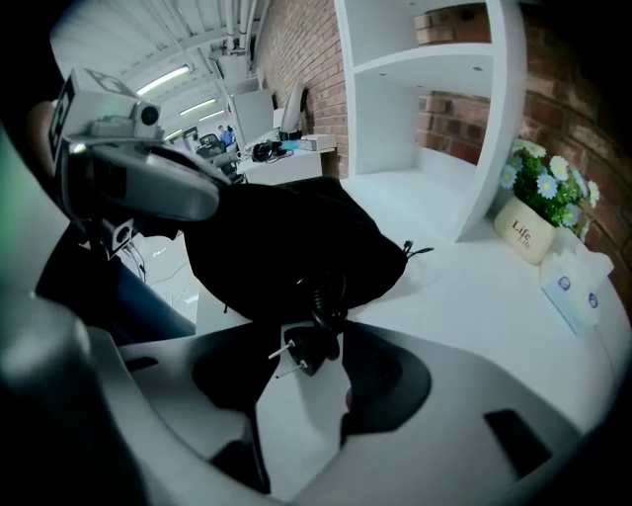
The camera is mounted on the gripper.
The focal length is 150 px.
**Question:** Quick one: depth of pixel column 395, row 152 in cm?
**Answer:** 34.1 centimetres.

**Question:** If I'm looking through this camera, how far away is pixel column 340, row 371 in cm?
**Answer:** 10.9 centimetres.

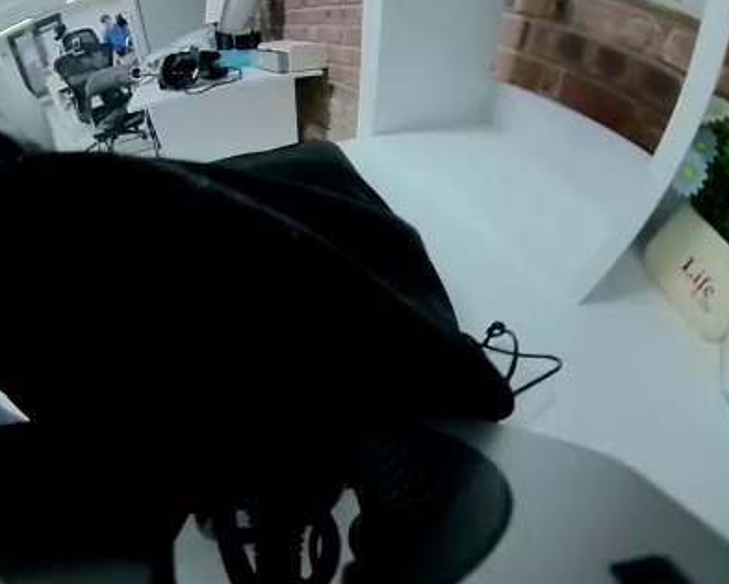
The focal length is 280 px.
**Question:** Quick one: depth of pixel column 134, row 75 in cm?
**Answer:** 72.5 centimetres.

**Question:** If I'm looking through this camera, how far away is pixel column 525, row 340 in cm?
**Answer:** 18.0 centimetres.

